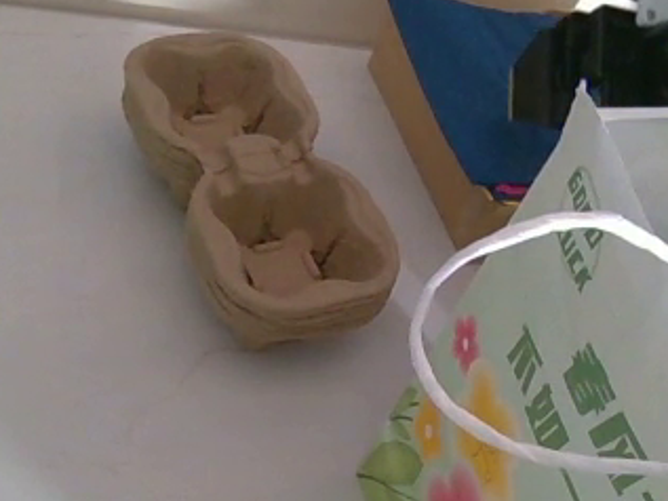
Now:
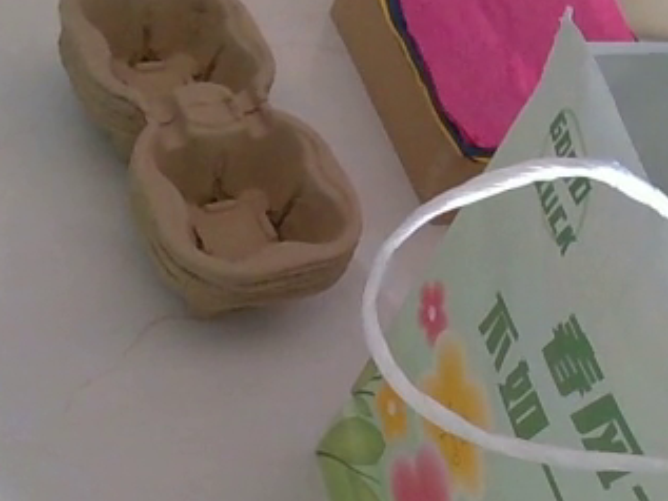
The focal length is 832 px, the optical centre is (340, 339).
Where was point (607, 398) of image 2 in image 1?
[619, 416]
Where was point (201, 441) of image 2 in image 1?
[250, 463]
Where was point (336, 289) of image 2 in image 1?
[375, 323]
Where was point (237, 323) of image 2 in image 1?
[283, 354]
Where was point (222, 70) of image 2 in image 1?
[269, 122]
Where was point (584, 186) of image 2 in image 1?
[597, 233]
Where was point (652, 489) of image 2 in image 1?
[658, 493]
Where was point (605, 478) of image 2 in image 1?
[618, 485]
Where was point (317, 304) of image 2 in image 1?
[356, 337]
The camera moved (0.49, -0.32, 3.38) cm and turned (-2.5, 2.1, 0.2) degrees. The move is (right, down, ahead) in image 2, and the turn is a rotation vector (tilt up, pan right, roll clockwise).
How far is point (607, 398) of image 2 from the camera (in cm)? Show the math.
Match in image 1: (619, 416)
Lens distortion: small
Corrected for the turn = (619, 416) rotated by (2.5, -2.1, -0.2) degrees = (585, 378)
Disparity in x = 585 - 607 = -22 px
Pixels from centre = 585 - 340 = 245 px
Depth = (focal length * move right - pixels from centre * move ahead) / disparity = (832 * 0.49 - 245 * 3.38) / (-22) = (407.68 - 828.1) / (-22) = -420.42 / (-22) = 19.1 cm
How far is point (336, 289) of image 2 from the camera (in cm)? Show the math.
Match in image 1: (375, 323)
Lens distortion: small
Corrected for the turn = (375, 323) rotated by (2.5, -2.1, -0.2) degrees = (344, 287)
Disparity in x = 344 - 336 = 8 px, too small to triangulate
Depth: about 47.6 cm
